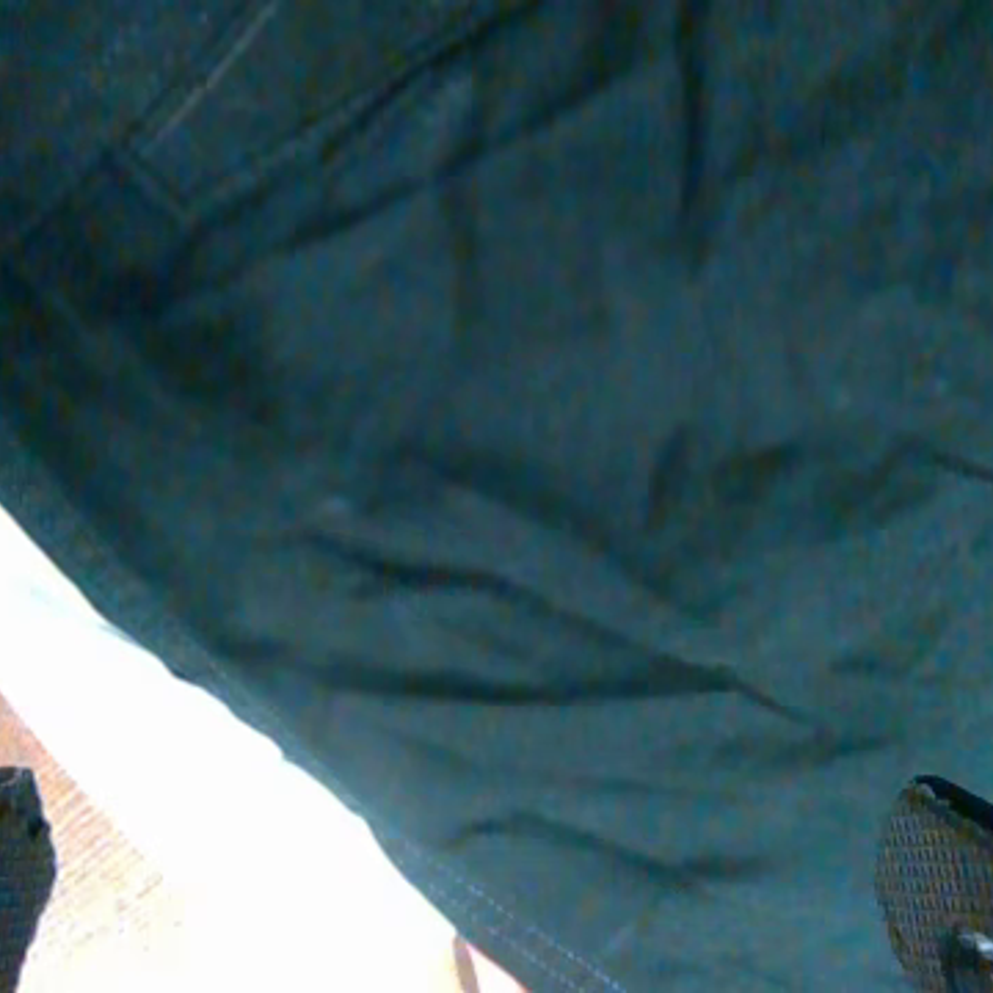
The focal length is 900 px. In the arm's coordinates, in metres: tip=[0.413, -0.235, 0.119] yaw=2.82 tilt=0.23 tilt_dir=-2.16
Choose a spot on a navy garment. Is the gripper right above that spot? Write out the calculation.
Navy garment: pixel (677, 387)
Where the gripper would land: (437, 554)
Error right in the image ≈ 0.051 m
Error up in the image ≈ 0.037 m
Image right, in the arm's axes = (cos(yaw), sin(yaw)) = (cos(2.82), sin(2.82)) = (-0.949, 0.316)
Image up, in the arm's axes = (-sin(yaw), cos(yaw)) = (-0.316, -0.949)
Move = error right · image right + error up · image up = 0.051 · (-0.949, 0.316) + 0.037 · (-0.316, -0.949) = (-0.060, -0.019) m
New position = tip + move = (0.413, -0.235) + (-0.060, -0.019) = (0.353, -0.254) m
Distance to move = √((-0.060)² + (-0.019)²) = 0.063 m
Lined up (within 0.02 m)? 0.063 ≥ 0.02, so no
